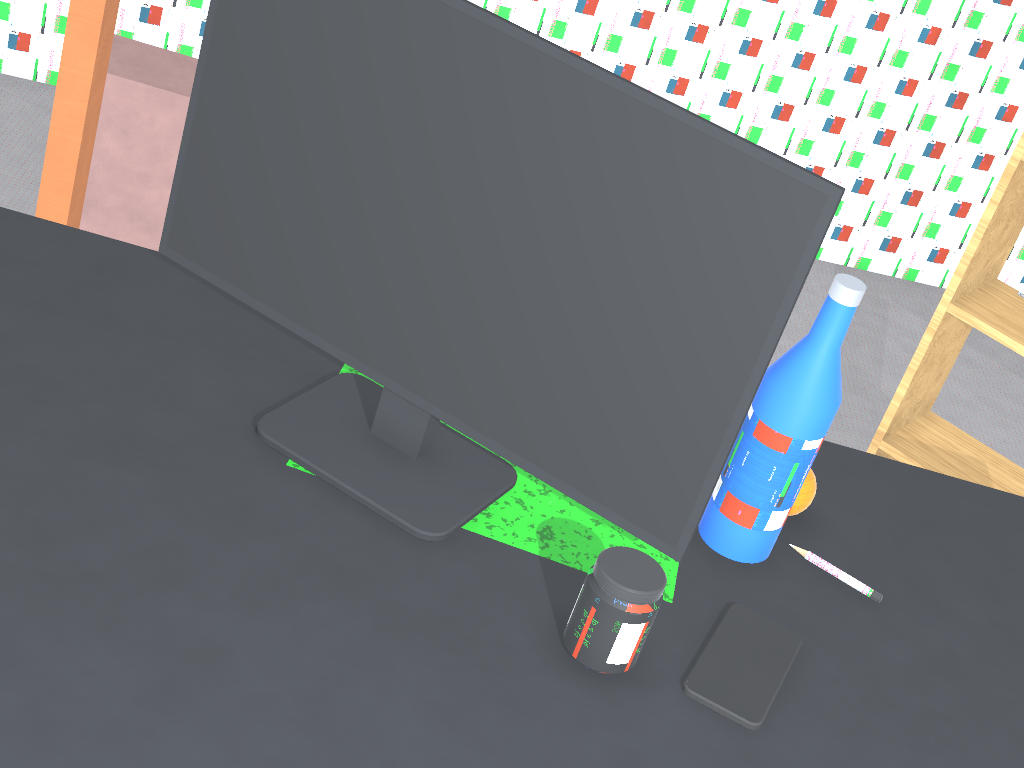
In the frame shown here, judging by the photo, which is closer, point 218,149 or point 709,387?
point 709,387

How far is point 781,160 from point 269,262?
53.2cm

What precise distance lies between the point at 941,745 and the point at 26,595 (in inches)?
31.37

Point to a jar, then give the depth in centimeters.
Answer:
(615, 610), 139.8 centimeters

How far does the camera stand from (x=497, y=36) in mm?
1400

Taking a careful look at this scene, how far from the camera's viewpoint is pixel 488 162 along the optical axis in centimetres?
144.5

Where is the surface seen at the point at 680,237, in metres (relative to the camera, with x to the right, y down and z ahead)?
(0.138, -0.120, 1.377)

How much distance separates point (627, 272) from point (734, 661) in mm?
364

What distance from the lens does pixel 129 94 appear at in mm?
3059

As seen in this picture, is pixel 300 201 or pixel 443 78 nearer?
pixel 443 78

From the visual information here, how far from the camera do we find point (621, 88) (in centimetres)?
136.0

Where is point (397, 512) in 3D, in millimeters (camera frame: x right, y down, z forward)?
(-104, 117, 1529)

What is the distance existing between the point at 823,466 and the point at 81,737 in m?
0.924

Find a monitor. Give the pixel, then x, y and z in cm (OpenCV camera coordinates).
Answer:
(488, 258), at (-2.1, -11.0, 147.8)

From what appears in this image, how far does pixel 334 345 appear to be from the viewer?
1.598 m

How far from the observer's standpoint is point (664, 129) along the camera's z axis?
1.352 meters

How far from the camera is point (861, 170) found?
4602mm

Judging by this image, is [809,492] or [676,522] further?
[809,492]

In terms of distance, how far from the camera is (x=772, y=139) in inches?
178.17
